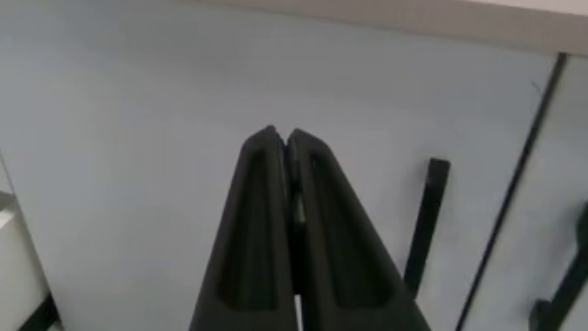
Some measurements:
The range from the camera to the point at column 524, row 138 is 301 mm.
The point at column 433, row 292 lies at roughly 388 mm from the camera.
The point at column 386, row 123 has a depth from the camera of 317 mm.
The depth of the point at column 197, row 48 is 321 mm.
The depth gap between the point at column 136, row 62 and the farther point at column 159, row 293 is 157 mm.
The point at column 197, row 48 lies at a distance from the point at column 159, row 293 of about 270 mm.
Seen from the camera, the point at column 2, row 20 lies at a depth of 357 mm.
